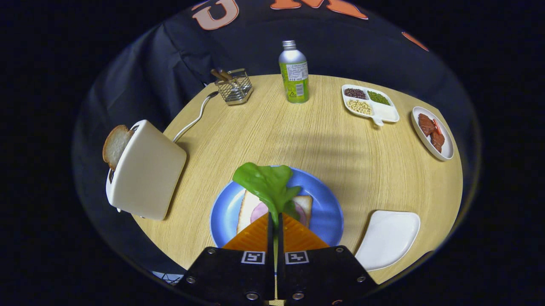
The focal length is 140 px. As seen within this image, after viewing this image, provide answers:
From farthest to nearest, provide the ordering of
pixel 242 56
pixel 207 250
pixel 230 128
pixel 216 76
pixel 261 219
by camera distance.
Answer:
pixel 242 56
pixel 230 128
pixel 216 76
pixel 261 219
pixel 207 250

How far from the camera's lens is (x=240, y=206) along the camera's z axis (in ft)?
0.712

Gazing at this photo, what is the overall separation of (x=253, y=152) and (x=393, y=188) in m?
0.296

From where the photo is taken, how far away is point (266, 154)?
0.919 ft

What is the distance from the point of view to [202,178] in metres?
0.278

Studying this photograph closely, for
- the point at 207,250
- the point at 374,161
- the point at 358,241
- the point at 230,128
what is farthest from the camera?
the point at 230,128

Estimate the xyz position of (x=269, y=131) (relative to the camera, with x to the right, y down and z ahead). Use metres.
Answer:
(-0.015, -0.072, 0.314)

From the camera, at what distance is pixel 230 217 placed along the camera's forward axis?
21.0 cm

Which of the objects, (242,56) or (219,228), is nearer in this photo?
(219,228)

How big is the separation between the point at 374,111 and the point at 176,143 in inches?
22.81

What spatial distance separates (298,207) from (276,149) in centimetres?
14.3

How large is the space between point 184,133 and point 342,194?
0.479 m

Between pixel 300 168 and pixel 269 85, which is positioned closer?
pixel 300 168

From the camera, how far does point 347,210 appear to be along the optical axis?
0.192 meters

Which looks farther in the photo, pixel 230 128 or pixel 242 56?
pixel 242 56

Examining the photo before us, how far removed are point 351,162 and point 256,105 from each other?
1.010 feet

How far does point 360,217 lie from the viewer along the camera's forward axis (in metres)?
0.179

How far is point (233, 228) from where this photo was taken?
199 millimetres

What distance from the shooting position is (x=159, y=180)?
219 millimetres

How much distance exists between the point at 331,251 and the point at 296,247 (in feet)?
0.086

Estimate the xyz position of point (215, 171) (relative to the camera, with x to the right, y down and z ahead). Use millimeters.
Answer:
(-131, 32, 281)

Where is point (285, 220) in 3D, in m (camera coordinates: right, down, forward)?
(0.010, 0.070, 0.124)

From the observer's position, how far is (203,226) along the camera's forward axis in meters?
0.218
